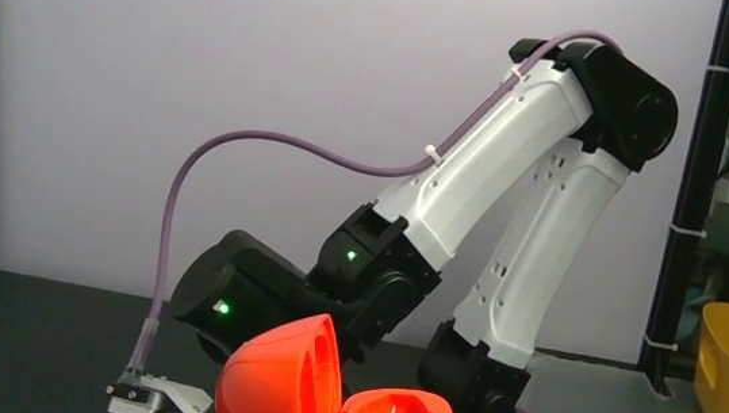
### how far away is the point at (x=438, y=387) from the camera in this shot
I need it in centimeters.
50.3

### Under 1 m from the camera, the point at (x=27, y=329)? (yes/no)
yes

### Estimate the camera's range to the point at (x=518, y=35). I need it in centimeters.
74.8

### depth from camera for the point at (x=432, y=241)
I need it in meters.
0.420

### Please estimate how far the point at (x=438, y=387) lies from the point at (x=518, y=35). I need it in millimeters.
468

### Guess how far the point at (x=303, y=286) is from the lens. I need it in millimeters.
407

